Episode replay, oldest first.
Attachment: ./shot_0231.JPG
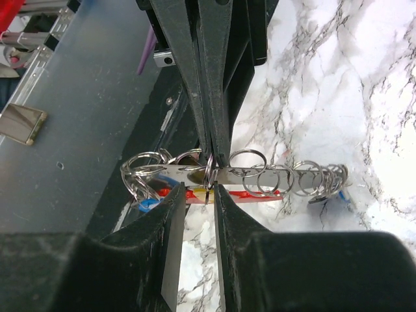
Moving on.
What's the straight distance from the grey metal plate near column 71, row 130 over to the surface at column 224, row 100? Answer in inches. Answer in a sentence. The surface at column 224, row 100 lies at a distance from the grey metal plate near column 71, row 130 of about 17.6 inches.
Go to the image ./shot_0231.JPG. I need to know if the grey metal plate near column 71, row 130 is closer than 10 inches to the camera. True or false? False.
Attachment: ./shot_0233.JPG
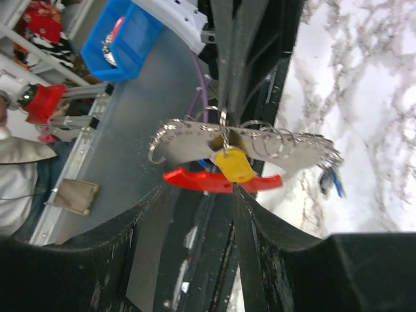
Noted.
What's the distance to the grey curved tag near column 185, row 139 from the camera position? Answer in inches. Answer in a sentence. The grey curved tag near column 185, row 139 lies at roughly 6.7 inches from the camera.
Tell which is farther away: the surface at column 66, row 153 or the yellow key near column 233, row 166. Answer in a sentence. Of the two, the surface at column 66, row 153 and the yellow key near column 233, row 166, the farther is the surface at column 66, row 153.
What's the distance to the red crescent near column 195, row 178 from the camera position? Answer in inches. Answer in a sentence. The camera depth at the red crescent near column 195, row 178 is 8.6 inches.
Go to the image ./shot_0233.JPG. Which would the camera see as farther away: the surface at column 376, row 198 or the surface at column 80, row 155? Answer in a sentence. Of the surface at column 376, row 198 and the surface at column 80, row 155, the one farther from the camera is the surface at column 80, row 155.
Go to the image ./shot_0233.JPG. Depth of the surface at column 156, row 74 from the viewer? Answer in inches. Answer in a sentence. Relative to the camera, the surface at column 156, row 74 sits at a depth of 27.7 inches.
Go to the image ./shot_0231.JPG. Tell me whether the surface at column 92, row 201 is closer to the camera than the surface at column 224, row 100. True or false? False.
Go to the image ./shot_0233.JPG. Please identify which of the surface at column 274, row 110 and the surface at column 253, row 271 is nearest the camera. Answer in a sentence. Of the two, the surface at column 274, row 110 and the surface at column 253, row 271, the one nearest the camera is the surface at column 253, row 271.
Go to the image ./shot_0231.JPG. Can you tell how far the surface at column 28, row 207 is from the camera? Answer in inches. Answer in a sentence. From the lens, the surface at column 28, row 207 is about 18.4 inches away.
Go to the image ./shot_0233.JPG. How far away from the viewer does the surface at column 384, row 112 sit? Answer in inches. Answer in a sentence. From the lens, the surface at column 384, row 112 is about 14.4 inches away.
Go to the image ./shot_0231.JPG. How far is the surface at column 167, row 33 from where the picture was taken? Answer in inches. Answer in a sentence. The camera sees the surface at column 167, row 33 at a depth of 4.8 inches.
